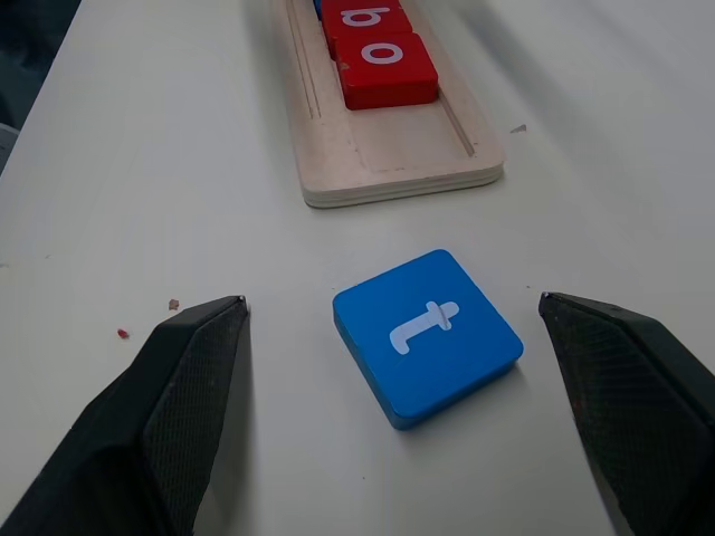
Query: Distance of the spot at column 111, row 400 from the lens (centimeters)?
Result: 6.1
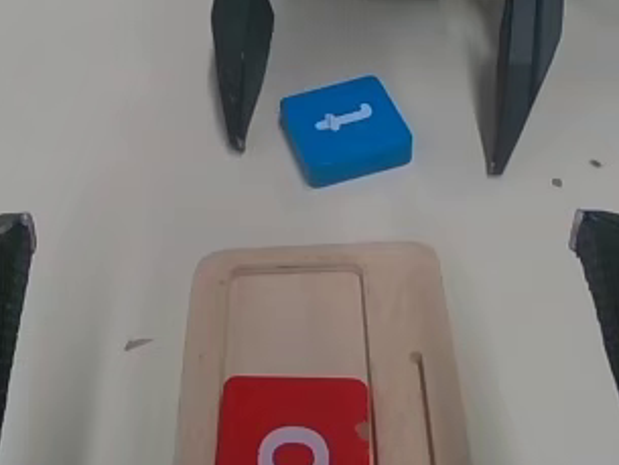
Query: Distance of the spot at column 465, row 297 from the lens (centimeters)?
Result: 21.7
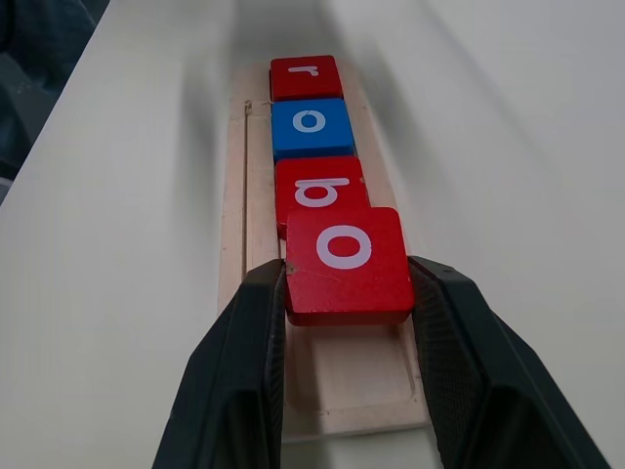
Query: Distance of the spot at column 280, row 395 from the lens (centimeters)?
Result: 7.6
